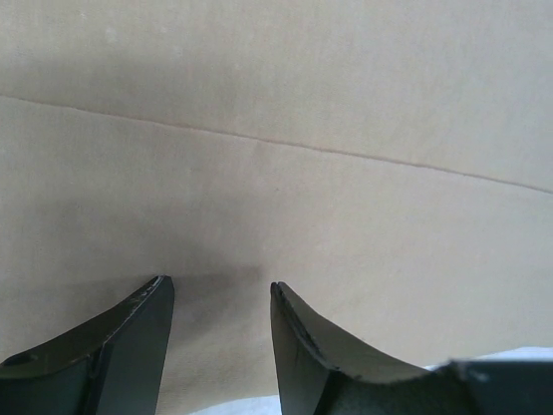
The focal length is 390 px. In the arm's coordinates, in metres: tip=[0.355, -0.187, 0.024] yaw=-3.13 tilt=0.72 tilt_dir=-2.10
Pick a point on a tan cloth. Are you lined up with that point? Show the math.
Tan cloth: pixel (51, 208)
Spot straight below the gripper: (208, 279)
Offset right in the picture ≈ -0.055 m
Offset up in the picture ≈ 0.033 m
Picture right, in the arm's axes = (cos(yaw), sin(yaw)) = (cos(-3.13), sin(-3.13)) = (-1.000, -0.012)
Picture up, in the arm's axes = (-sin(yaw), cos(yaw)) = (0.012, -1.000)
Move = offset right × picture right + offset up × picture up = -0.055 × (-1.000, -0.012) + 0.033 × (0.012, -1.000) = (0.055, -0.032) m
New position = tip + move = (0.355, -0.187) + (0.055, -0.032) = (0.410, -0.219) m
Distance to move = √(0.055² + (-0.032)²) = 0.064 m
Lined up (within 0.02 m)? 0.064 ≥ 0.02, so no
